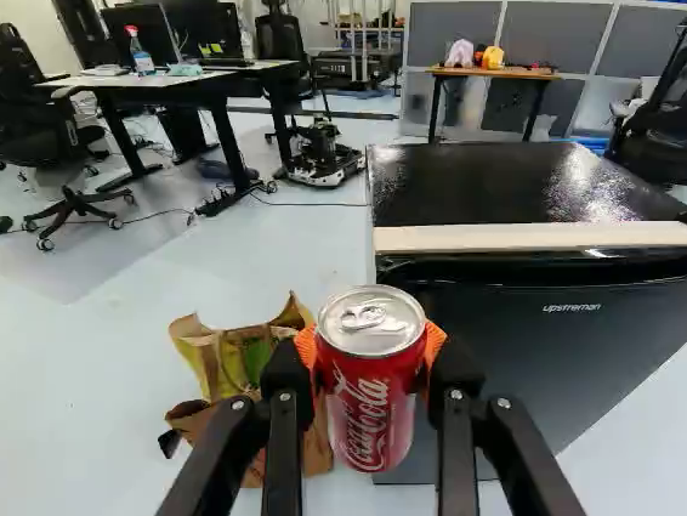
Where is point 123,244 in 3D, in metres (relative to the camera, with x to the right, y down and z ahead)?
(-1.359, -0.077, 1.920)

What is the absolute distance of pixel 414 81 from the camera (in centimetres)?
311.1

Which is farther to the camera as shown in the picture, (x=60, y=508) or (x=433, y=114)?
(x=433, y=114)

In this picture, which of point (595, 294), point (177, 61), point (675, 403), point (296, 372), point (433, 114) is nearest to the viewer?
point (296, 372)

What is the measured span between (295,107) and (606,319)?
122.07 inches

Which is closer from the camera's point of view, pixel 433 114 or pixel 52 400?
pixel 52 400

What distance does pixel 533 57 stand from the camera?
2.501 meters

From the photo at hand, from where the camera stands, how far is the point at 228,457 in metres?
0.107

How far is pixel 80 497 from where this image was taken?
815mm

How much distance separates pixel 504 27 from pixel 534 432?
3417 millimetres

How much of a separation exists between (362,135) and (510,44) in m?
1.631

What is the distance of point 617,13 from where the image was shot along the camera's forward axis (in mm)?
2115

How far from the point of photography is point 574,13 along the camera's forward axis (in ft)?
7.286

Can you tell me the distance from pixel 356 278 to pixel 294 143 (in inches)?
82.46

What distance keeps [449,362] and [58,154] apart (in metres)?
2.160

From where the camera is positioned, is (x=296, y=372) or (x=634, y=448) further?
(x=634, y=448)

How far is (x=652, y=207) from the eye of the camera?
1.236 feet

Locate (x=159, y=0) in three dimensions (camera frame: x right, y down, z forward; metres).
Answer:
(-1.077, -1.513, 1.852)

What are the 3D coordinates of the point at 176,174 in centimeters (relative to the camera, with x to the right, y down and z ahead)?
(-150.8, -75.4, 282.8)

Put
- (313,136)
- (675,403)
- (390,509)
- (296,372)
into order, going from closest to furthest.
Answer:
(296,372), (390,509), (675,403), (313,136)

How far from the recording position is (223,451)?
0.103 meters

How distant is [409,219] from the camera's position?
388 mm

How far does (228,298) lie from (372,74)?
525.6 centimetres
